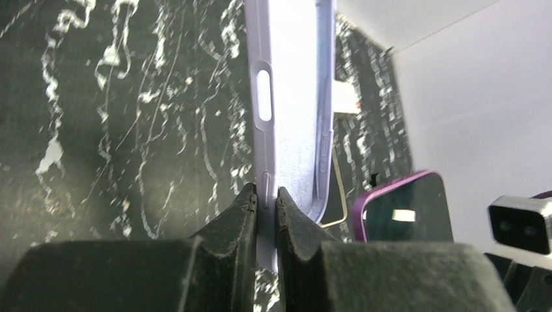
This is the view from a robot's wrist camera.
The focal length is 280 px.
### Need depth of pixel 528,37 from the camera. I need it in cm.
58.2 centimetres.

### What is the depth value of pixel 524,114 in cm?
57.6 centimetres.

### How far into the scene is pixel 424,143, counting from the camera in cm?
72.0 centimetres.

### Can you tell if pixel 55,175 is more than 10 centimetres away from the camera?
Yes.

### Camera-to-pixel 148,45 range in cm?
29.5 centimetres.

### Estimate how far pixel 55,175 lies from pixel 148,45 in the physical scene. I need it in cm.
16.0 centimetres.

